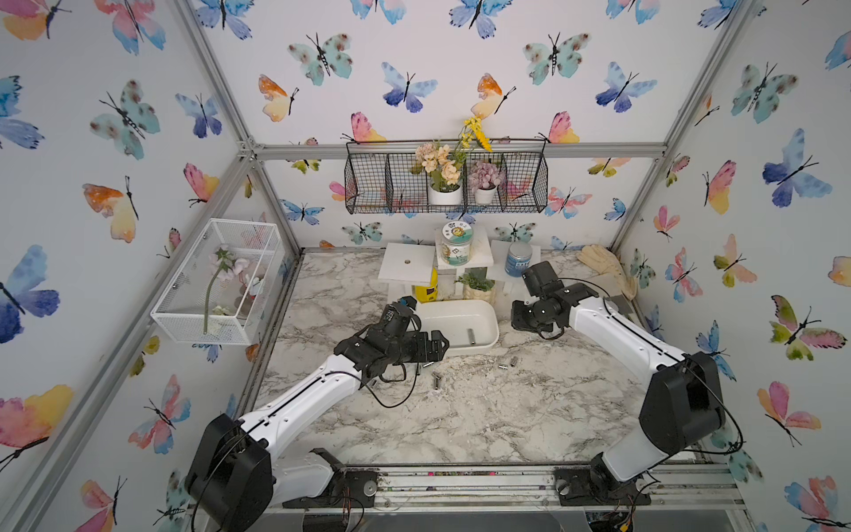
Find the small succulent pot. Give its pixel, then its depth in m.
(474, 288), 0.995 m
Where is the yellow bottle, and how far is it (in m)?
(429, 294), 1.024 m
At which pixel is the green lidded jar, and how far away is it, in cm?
(456, 236), 82.9 cm
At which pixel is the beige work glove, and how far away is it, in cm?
(599, 257), 120.5 cm
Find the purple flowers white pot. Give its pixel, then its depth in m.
(484, 178), 0.912 m
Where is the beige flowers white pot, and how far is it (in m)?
(445, 183), 0.844 m
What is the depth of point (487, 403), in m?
0.88
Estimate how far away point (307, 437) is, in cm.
82.7
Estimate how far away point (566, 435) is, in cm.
83.2
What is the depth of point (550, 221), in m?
1.17
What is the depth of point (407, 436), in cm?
83.2
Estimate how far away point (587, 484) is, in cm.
74.9
